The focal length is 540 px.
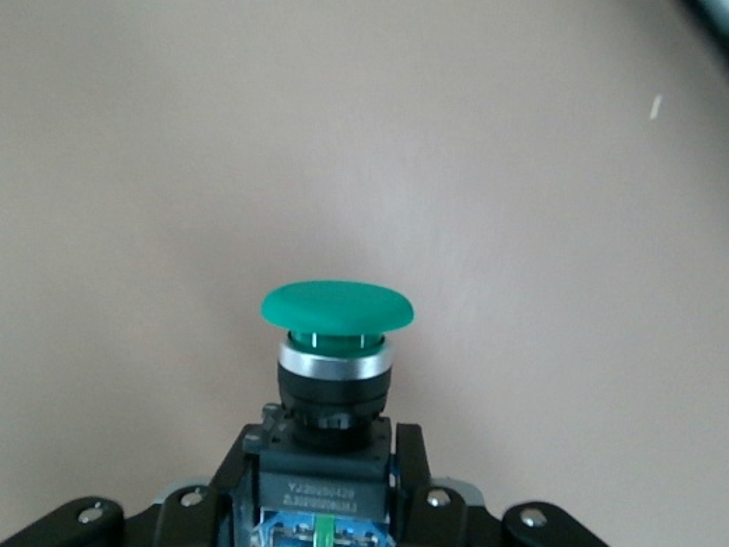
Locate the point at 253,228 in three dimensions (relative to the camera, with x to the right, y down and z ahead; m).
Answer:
(-0.083, -0.034, 0.409)

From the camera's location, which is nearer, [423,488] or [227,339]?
[423,488]

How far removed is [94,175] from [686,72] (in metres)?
0.45

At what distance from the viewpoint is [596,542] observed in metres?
0.10

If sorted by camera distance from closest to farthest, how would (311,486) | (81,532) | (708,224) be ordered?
(81,532) → (311,486) → (708,224)

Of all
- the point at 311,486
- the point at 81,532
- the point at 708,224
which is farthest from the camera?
the point at 708,224

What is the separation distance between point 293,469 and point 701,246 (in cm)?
37.9

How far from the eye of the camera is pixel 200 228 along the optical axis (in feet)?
1.35

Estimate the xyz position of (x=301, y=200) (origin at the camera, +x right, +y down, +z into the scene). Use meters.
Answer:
(-0.047, -0.055, 0.407)

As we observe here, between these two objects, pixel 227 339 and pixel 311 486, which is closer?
pixel 311 486

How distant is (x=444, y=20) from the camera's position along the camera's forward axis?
15.70 inches

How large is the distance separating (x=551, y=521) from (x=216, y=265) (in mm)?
343

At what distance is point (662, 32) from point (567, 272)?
0.625 ft

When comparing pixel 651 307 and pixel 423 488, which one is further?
pixel 651 307

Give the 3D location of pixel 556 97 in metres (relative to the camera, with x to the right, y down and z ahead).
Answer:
(0.142, -0.131, 0.395)

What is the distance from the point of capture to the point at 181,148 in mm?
411

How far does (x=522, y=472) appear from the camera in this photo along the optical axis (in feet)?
1.32

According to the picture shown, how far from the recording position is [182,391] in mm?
414

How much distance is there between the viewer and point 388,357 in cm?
13.5

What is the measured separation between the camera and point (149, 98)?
16.20 inches

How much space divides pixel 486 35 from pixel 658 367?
0.908ft

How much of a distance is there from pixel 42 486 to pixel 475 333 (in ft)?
1.15

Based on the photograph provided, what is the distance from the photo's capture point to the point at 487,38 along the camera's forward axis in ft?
1.30
